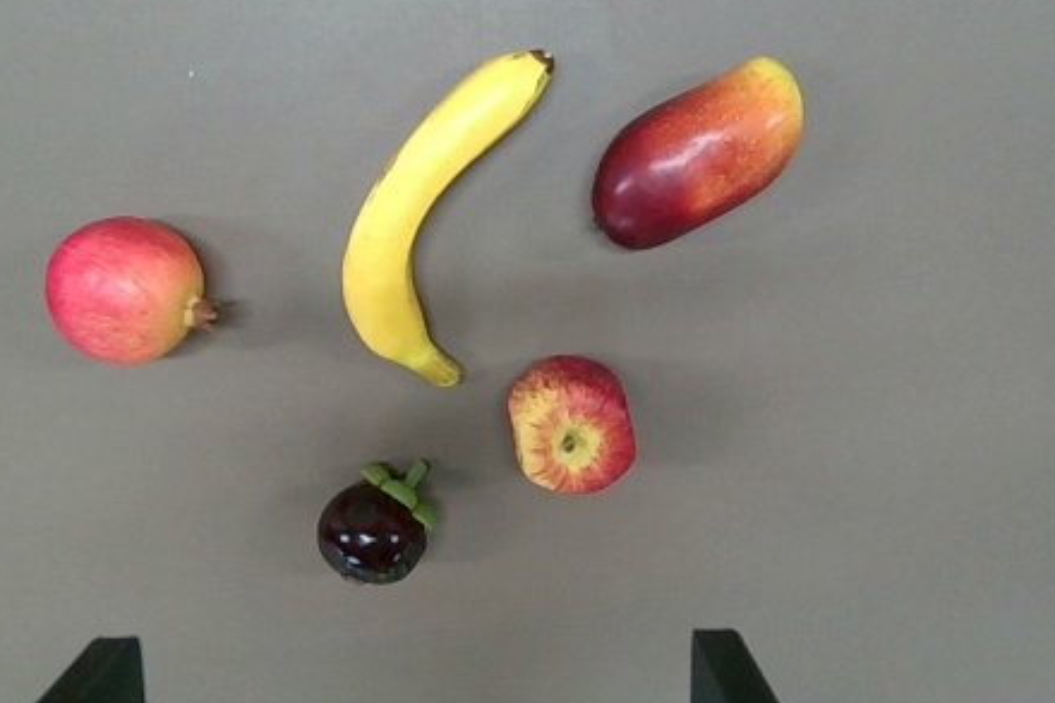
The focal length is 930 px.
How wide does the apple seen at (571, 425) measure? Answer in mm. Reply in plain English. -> Edge to edge, the apple seen at (571, 425) spans 61mm.
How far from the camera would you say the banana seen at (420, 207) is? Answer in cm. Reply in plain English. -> The z-distance from the camera to the banana seen at (420, 207) is 48.1cm.
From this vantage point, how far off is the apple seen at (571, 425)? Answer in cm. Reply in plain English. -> Along the camera's viewing axis, the apple seen at (571, 425) is 47.8cm out.
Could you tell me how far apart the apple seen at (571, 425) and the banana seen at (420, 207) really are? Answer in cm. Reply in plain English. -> The direct distance between the apple seen at (571, 425) and the banana seen at (420, 207) works out to 13.7cm.
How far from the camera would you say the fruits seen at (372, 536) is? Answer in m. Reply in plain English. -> The estimated depth of the fruits seen at (372, 536) from the camera is 0.509m.
